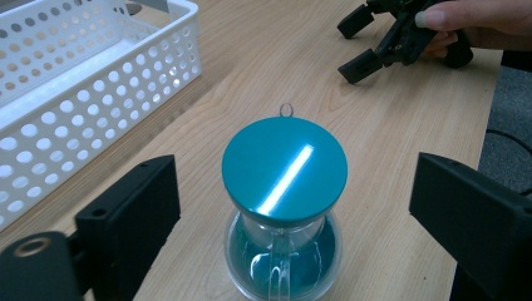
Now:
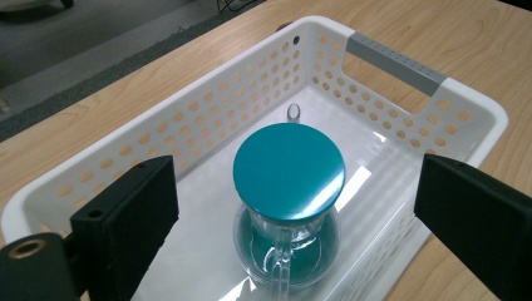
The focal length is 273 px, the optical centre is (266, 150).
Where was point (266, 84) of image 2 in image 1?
[71, 33]
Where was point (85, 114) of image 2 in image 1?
out of view
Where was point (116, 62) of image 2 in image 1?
hidden
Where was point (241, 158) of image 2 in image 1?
on the gripper
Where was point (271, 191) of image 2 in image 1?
moved
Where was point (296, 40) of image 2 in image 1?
out of view
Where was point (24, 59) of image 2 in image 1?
out of view
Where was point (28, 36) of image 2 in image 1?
out of view
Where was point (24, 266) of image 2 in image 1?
on the gripper
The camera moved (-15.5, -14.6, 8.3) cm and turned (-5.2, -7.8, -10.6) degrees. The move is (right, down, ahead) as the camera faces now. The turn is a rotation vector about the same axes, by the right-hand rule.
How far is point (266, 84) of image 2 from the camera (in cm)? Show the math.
Match in image 1: (71, 33)
Lens distortion: small
With the camera's turn undone = (71, 33) rotated by (5.2, 7.8, 10.6) degrees = (140, -17)
Shift in x = 140 - 266 = -126 px
Pixels from centre = 140 - 266 = -126 px
Depth = (focal length · move right - pixels from centre · move ahead) / shift = (273 · (-15.5) - (-126) · 8.3) / (-126) = (-4231.5 - (-1045.8)) / (-126) = -3185.7 / (-126) = 25.3 cm
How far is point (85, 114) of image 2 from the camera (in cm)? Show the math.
Match in image 1: out of view, so can't triangulate
Depth by eye ≈ 28.4 cm
